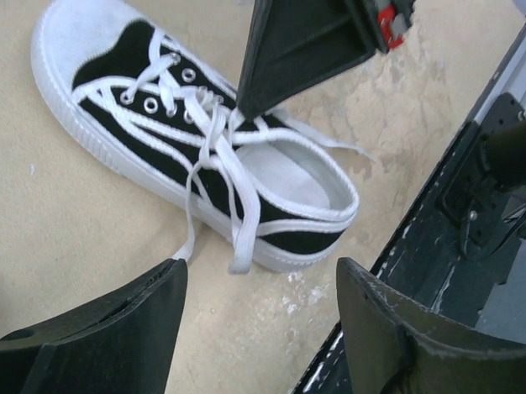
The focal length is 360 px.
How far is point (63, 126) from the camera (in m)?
0.24
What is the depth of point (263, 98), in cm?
20.6
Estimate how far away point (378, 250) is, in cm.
32.5
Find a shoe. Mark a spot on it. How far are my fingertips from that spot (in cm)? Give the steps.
Where the fingertips would meet: pixel (260, 266), depth ≈ 14.8 cm
Shoe: pixel (139, 100), depth ≈ 22.3 cm
Ahead = object depth - fingertip depth = 22.3 - 14.8 = 7.5 cm
Right of the fingertips ≈ -7.9 cm
Down from the fingertips ≈ -9.0 cm
Total distance = √(ahead² + right² + down²) = √(7.5² + (-7.9)² + (-9.0)²) = 14.1 cm
